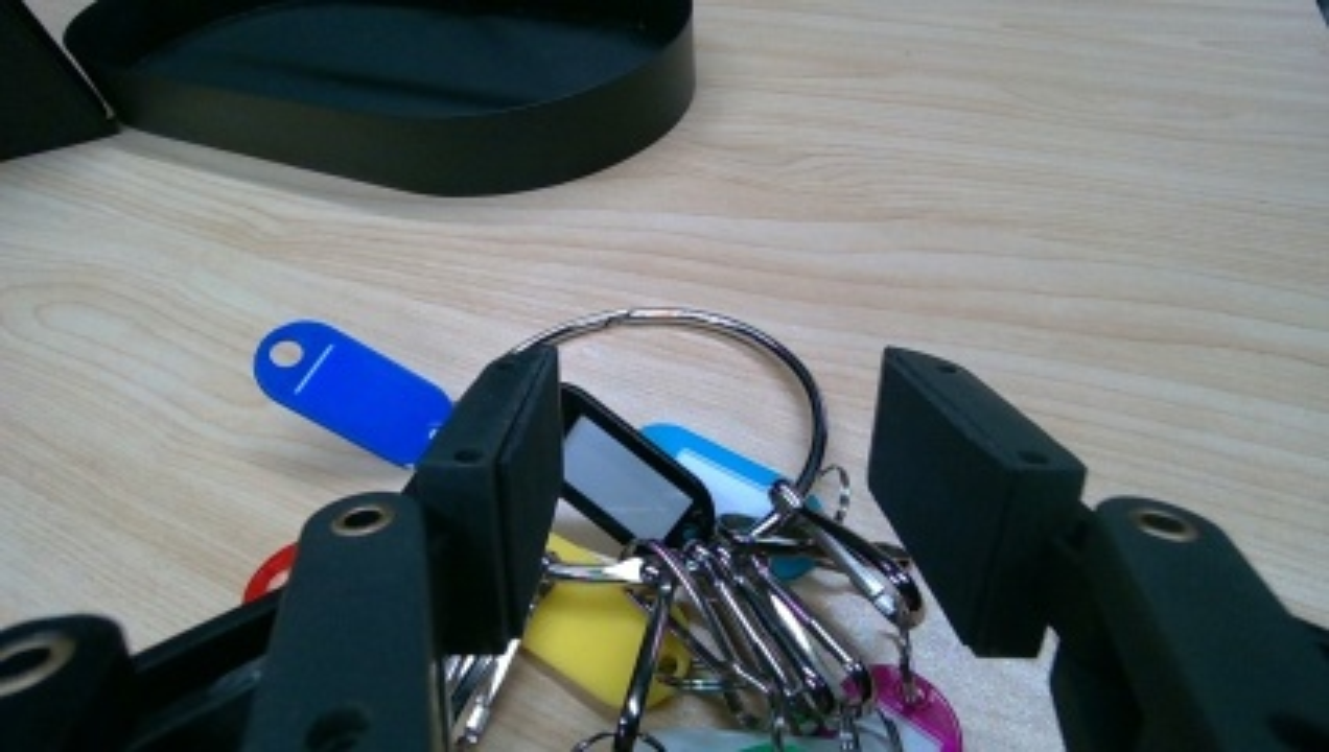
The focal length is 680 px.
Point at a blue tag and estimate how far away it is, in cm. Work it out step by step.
Location: (321, 374)
Edge pixels: (326, 429), (370, 349)
Size in the image = sqrt((370 - 326)^2 + (429 - 349)^2) = 91 px
True size ≈ 2.0 cm
Depth = focal length * true size / size in the image = 680 * 2.0 / 91 = 14.9 cm
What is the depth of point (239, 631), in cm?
6.4
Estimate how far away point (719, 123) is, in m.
0.26
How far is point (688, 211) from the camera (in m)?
0.22
